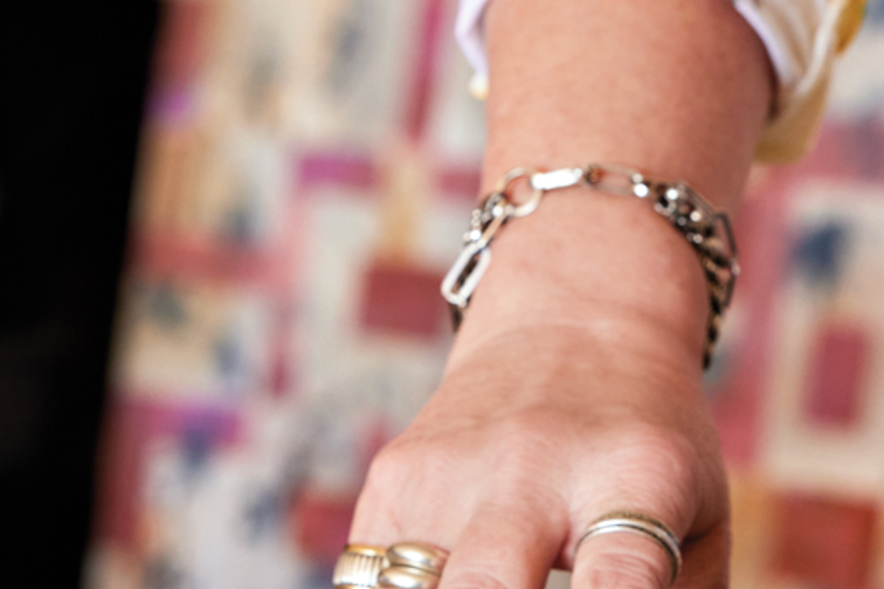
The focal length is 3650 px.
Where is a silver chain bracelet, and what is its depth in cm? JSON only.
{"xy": [619, 186], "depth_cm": 97.3}
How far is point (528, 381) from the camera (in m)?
0.928
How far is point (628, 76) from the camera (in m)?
0.992
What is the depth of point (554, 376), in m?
0.930
